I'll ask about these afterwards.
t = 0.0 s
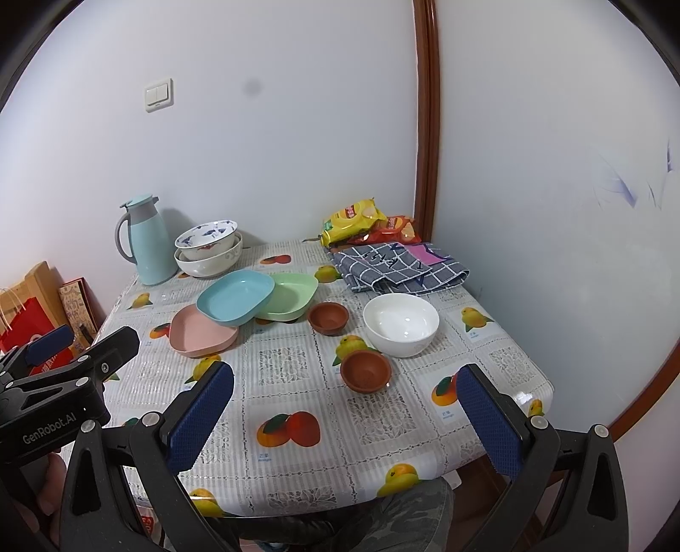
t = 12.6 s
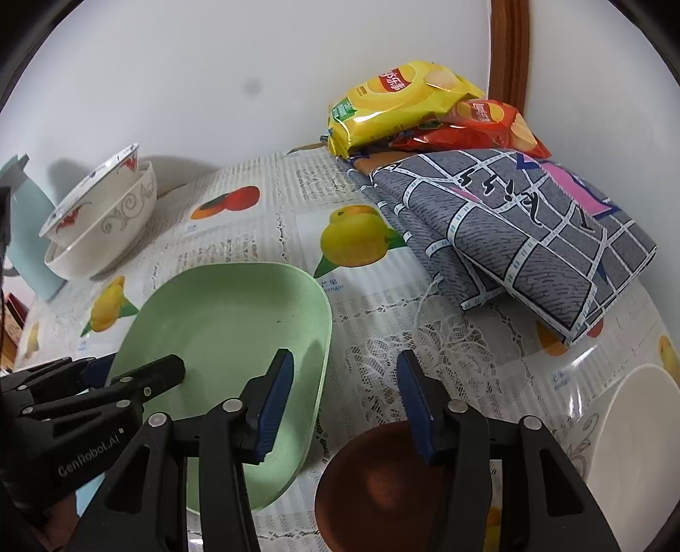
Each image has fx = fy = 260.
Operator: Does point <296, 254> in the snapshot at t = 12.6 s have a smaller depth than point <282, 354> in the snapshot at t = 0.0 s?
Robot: Yes
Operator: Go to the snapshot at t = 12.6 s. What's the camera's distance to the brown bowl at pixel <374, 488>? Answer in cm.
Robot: 8.8 cm
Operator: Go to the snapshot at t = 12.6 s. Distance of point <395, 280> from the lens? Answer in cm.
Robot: 17.6 cm
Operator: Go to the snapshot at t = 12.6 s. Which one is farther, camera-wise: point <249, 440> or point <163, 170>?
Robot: Point <163, 170>
